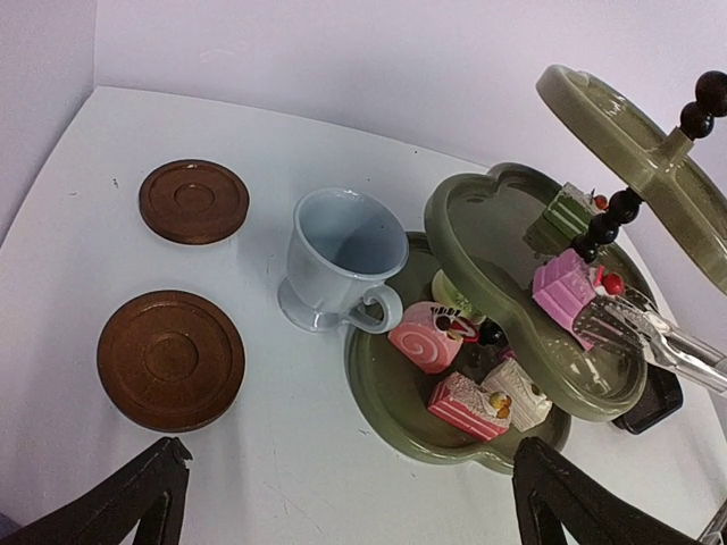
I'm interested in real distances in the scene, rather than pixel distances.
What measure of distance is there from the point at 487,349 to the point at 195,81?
1.649 feet

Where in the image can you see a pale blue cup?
(339, 256)

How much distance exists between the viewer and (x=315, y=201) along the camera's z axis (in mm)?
283

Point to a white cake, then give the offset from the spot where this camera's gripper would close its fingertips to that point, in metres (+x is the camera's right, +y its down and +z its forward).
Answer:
(517, 392), offset (0.148, 0.061, 0.217)

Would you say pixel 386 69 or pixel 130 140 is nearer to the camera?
pixel 130 140

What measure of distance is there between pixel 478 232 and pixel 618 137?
0.436 ft

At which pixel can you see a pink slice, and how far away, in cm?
(468, 404), 28.5 cm

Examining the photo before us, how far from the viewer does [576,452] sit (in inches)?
13.14

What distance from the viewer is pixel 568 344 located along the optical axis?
225mm

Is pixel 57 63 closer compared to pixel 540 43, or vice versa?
pixel 57 63

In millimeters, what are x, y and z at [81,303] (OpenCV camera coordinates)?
(-213, 31, 250)

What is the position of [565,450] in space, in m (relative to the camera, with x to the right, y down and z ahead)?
(0.224, 0.195, 0.330)

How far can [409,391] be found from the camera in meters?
0.312

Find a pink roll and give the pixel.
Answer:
(426, 336)

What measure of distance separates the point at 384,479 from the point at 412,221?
0.302 meters

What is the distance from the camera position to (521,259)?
265mm

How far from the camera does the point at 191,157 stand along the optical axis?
393 millimetres

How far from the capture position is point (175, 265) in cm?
30.7

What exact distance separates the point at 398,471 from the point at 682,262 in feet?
2.798

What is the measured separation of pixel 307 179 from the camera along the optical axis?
0.439 meters

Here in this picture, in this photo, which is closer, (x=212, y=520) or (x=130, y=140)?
(x=212, y=520)
